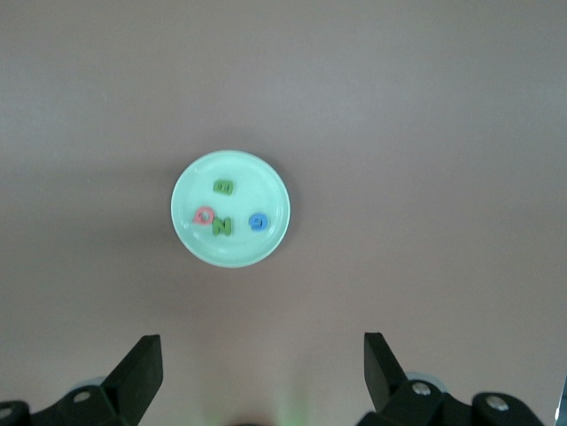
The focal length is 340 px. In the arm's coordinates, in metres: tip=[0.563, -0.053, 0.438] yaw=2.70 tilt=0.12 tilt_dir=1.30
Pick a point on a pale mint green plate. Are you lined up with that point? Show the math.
Pale mint green plate: at (258, 186)
Spot straight below the gripper: (271, 190)
Error right in the picture: about -0.022 m
Error up in the picture: about 0.006 m
Picture right, in the arm's axes = (cos(yaw), sin(yaw)) = (cos(2.70), sin(2.70)) = (-0.904, 0.427)
Picture up, in the arm's axes = (-sin(yaw), cos(yaw)) = (-0.427, -0.904)
Move = error right * picture right + error up * picture up = -0.022 * (-0.904, 0.427) + 0.006 * (-0.427, -0.904) = (0.017, -0.015) m
Goal = tip + move = (0.563, -0.053) + (0.017, -0.015) = (0.580, -0.068) m
Distance to move = sqrt(0.017^2 + (-0.015)^2) = 0.023 m
Lined up (within 0.02 m)? 0.023 >= 0.02, so no
